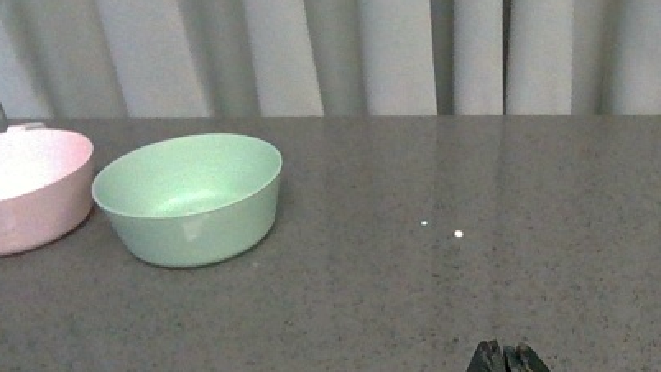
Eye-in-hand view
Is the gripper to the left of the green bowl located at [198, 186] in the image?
No.

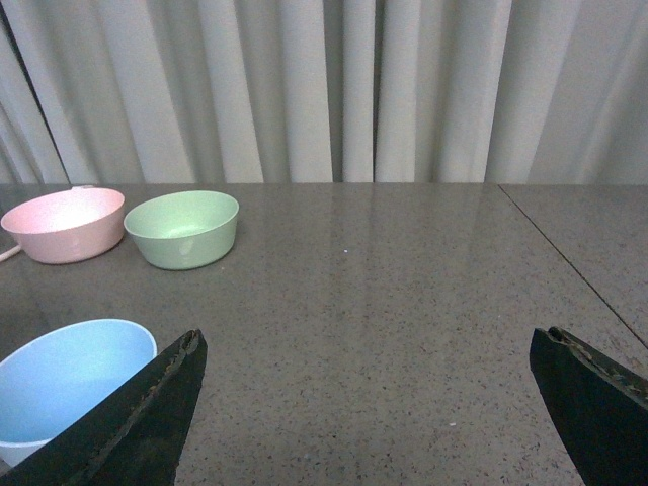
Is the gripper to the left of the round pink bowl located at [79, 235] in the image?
No.

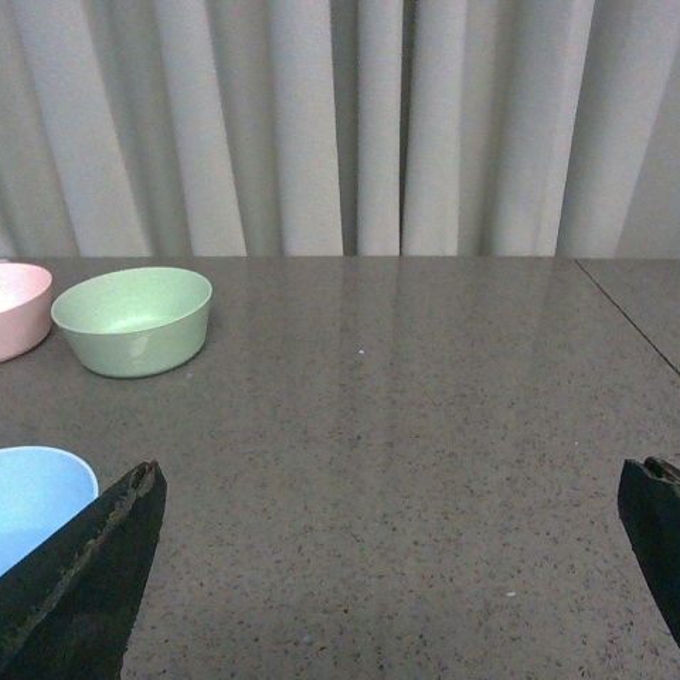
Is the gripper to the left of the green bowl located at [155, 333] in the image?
No.

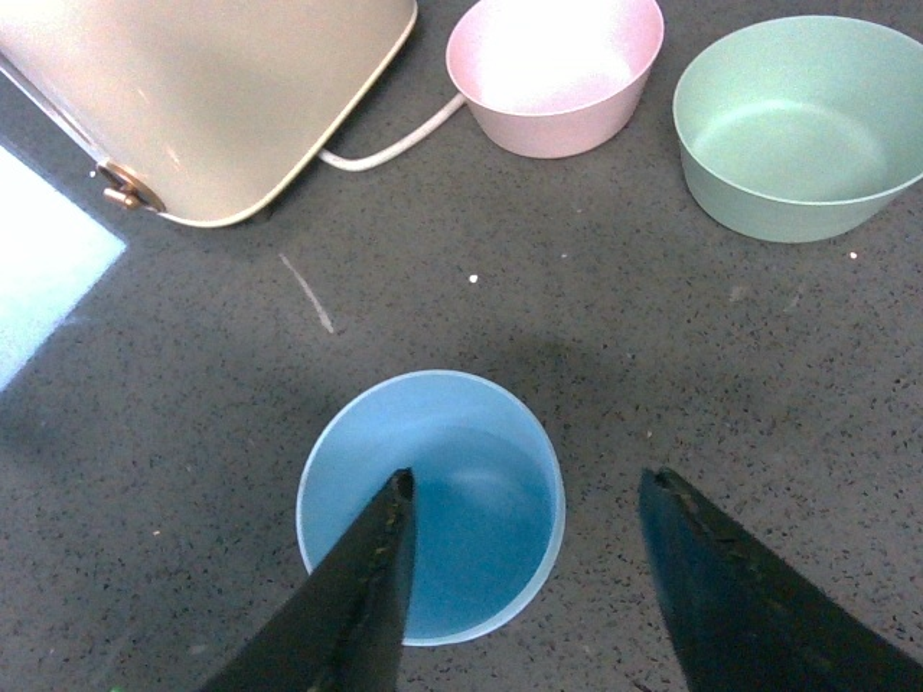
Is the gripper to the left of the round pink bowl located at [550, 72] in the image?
Yes.

